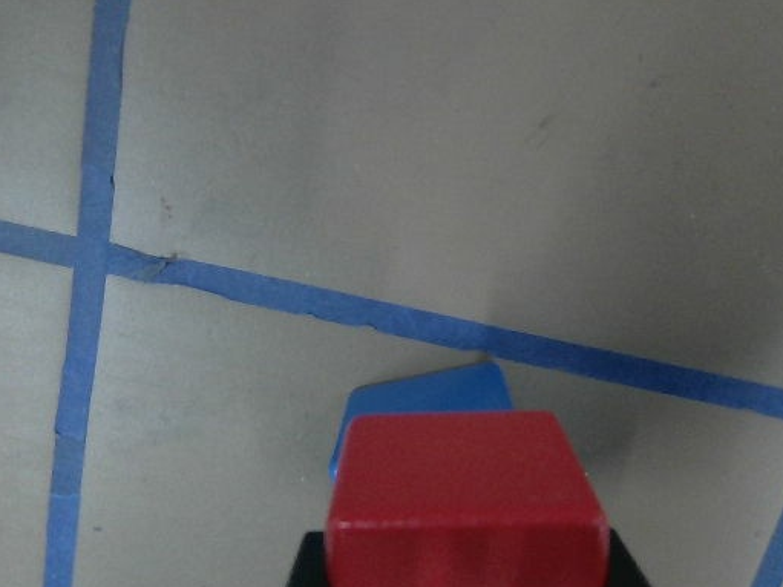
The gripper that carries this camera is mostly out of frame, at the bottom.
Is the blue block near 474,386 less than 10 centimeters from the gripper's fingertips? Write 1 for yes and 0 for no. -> 1
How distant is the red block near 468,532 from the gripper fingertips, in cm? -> From the fingertips, the distance to the red block near 468,532 comes to 3.9 centimeters.
